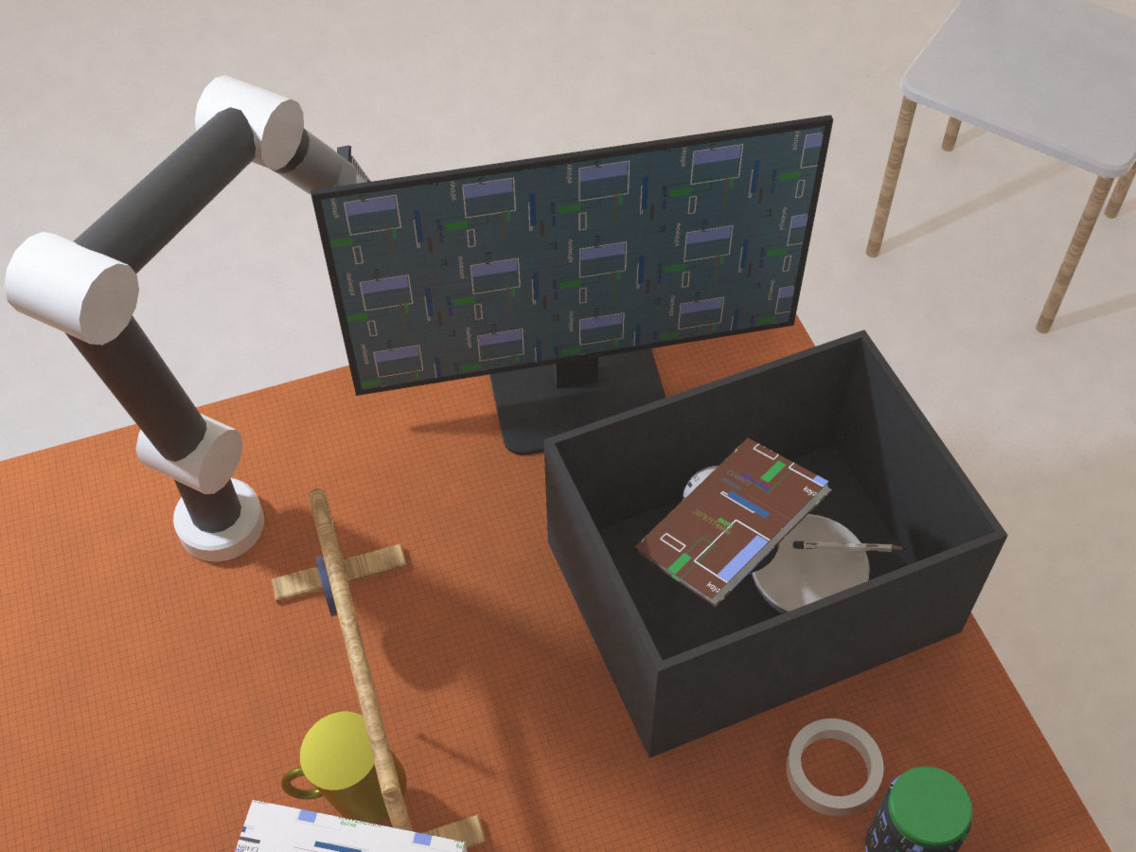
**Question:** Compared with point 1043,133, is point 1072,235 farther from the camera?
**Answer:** Yes.

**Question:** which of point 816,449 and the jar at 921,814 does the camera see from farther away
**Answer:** Point 816,449.

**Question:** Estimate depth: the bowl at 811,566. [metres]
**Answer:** 1.67 meters.

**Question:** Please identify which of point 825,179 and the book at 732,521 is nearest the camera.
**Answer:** The book at 732,521.

